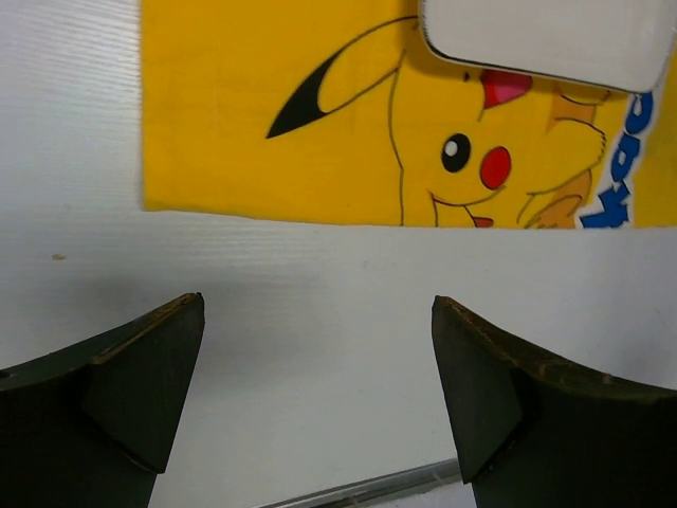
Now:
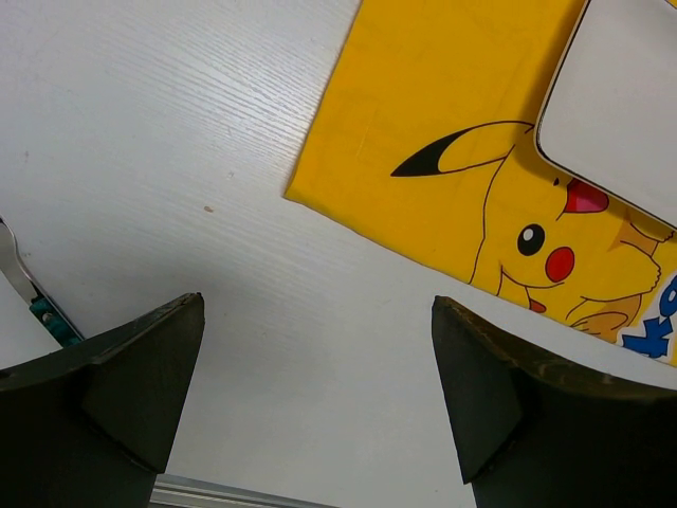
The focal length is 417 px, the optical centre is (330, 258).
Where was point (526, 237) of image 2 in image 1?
[450, 152]
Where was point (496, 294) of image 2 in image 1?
[435, 225]
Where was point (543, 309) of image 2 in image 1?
[490, 222]
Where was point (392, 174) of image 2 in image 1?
[268, 135]
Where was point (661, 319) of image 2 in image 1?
[616, 186]
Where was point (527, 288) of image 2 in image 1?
[466, 207]
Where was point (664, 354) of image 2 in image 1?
[626, 219]
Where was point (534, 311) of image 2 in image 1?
[481, 227]
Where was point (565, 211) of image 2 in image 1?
[485, 107]
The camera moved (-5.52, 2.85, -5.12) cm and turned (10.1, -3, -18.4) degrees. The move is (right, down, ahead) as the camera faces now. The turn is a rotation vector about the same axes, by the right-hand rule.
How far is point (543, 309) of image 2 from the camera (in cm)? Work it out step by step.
Match in image 1: (490, 222)
Lens distortion: small
Corrected for the turn = (490, 222) rotated by (-10.1, 3, 18.4) degrees = (509, 352)
Disparity in y = 352 - 309 = 43 px
Pixels from centre = 352 - 258 = 94 px
Depth = (focal length × move down - pixels from centre × move ahead) / disparity = (417 × 2.85 - 94 × (-5.12)) / 43 = (1188.45 - (-481.28)) / 43 = 1669.73 / 43 = 38.8 cm
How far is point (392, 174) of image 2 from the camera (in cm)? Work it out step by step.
Match in image 1: (268, 135)
Lens distortion: small
Corrected for the turn = (268, 135) rotated by (-10.1, 3, 18.4) degrees = (320, 202)
Disparity in x = 320 - 392 = -72 px
Pixels from centre = 320 - 330 = -10 px
Depth = (focal length × move right - pixels from centre × move ahead) / disparity = (417 × (-5.52) - (-10) × (-5.12)) / (-72) = (-2301.84 - 51.2) / (-72) = -2353.04 / (-72) = 32.7 cm
